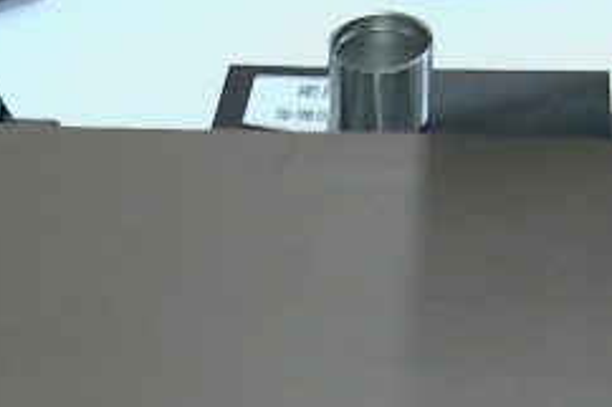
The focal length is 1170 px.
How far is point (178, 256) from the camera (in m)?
0.577
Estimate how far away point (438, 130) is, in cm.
65.4
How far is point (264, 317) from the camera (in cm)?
54.5
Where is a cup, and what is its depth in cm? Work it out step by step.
Position in the image: (380, 72)
Edges: (380, 13), (380, 130)
Size in the image = 130 - 13 = 117 px
Actual size ≈ 6.7 cm
Distance from the camera = focal length × actual size / size in the image = 1170 × 6.7 / 117 = 67.0 cm
